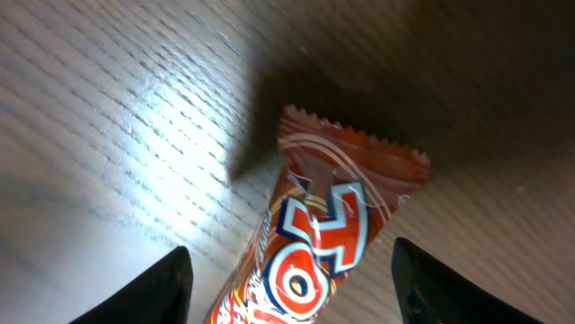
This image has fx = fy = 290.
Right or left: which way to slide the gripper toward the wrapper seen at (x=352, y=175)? Right
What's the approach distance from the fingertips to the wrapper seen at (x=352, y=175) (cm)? About 0.9cm
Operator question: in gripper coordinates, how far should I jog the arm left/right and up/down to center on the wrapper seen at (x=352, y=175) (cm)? Right 2.1cm; up 2.9cm
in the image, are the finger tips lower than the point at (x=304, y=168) Yes
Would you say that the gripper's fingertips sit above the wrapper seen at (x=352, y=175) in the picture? No
